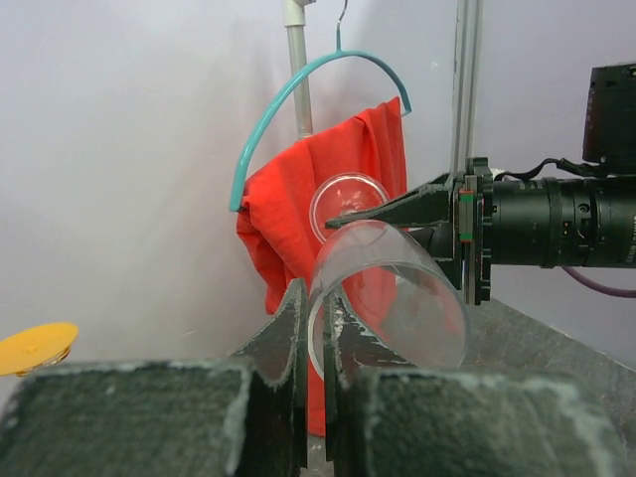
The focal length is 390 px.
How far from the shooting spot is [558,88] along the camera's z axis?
61.6 centimetres

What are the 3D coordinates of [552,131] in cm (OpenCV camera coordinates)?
(38.3, -17.8, 64.5)

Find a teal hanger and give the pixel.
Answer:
(271,107)

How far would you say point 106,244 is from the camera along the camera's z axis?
0.50 metres

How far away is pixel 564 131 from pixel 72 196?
0.73 meters

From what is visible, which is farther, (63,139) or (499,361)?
(499,361)

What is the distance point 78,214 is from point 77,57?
0.18 meters

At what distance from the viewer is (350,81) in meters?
0.61

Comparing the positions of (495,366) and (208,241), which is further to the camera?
(495,366)

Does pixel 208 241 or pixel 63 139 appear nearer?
pixel 63 139

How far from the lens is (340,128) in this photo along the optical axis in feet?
1.54

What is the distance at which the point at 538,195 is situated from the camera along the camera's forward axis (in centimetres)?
23.2

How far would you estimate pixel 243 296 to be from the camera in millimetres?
628

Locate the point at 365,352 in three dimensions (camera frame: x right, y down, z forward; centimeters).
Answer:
(0.9, 2.4, 8.2)

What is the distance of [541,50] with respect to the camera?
2.051 ft

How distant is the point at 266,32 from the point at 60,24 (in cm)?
23.9

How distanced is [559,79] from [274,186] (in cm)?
52.8

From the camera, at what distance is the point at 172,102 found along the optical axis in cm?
49.0
